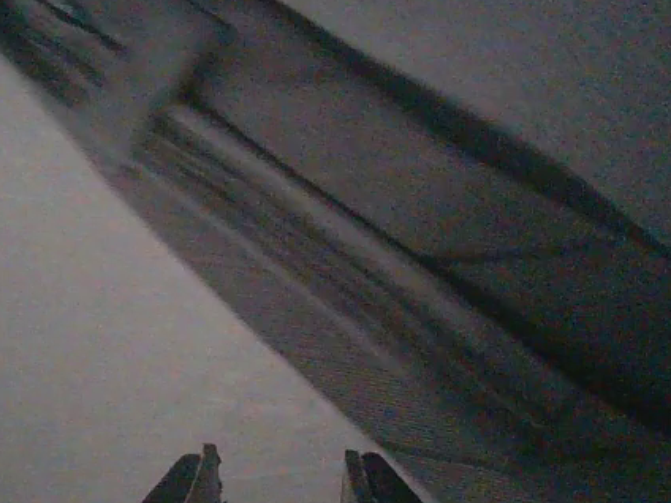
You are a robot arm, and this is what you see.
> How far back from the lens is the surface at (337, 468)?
Its depth is about 5.7 in.
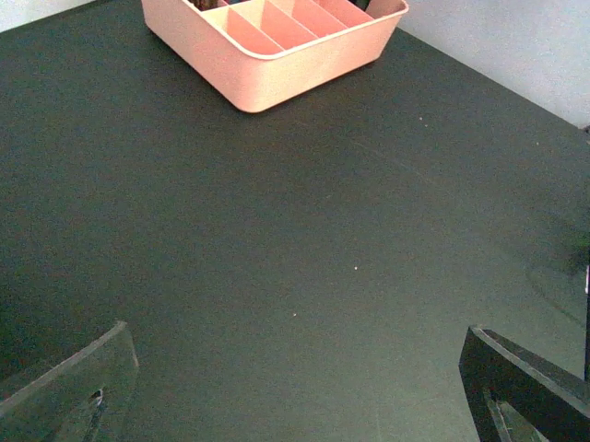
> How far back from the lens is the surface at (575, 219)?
Its depth is about 18.7 in.
